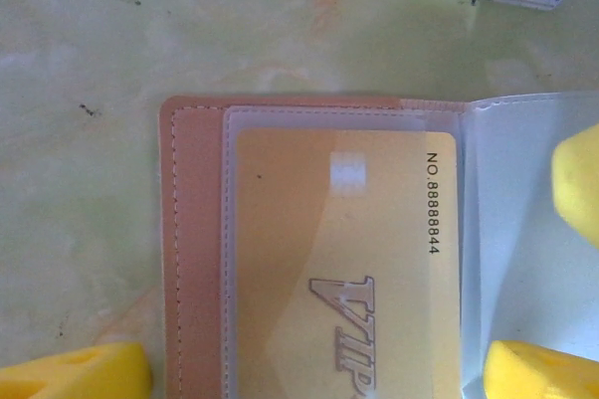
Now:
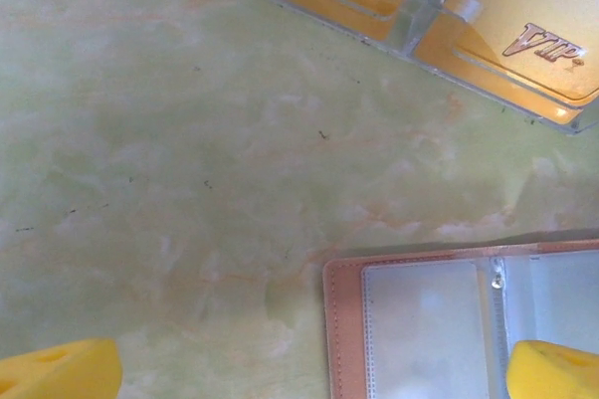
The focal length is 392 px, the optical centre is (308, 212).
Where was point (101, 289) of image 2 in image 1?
out of view
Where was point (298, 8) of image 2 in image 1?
out of view
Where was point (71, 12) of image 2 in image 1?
out of view
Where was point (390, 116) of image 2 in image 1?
[207, 50]
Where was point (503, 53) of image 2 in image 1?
out of view
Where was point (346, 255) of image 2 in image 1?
[170, 308]
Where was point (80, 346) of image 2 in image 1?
on the gripper
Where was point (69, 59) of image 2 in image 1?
out of view
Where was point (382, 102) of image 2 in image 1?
[188, 29]
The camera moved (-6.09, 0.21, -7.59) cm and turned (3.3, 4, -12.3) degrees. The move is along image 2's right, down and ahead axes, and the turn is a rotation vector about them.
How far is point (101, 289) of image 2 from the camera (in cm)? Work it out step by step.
In image 1: out of view, so can't triangulate
Estimated depth ≈ 14.5 cm
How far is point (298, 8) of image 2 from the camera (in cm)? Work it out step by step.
In image 1: out of view, so can't triangulate
Estimated depth ≈ 17.1 cm
